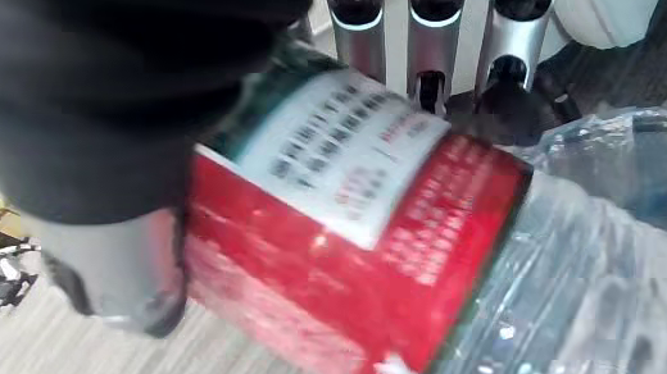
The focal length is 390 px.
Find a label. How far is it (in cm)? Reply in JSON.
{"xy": [352, 272], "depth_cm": 6.0}
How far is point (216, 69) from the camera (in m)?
0.05
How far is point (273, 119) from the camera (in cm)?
7.0
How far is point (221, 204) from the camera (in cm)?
6.9
